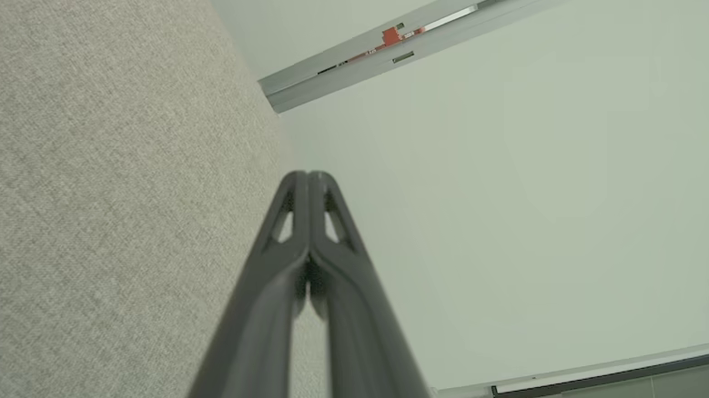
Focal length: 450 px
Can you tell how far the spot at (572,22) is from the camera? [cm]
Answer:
68.3cm.
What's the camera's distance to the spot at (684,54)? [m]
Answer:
0.711m.
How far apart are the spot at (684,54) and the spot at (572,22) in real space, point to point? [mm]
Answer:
182mm.
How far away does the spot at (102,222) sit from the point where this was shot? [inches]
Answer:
7.3in.
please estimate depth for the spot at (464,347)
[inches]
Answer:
45.5in.
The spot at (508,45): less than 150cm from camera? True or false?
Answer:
True.
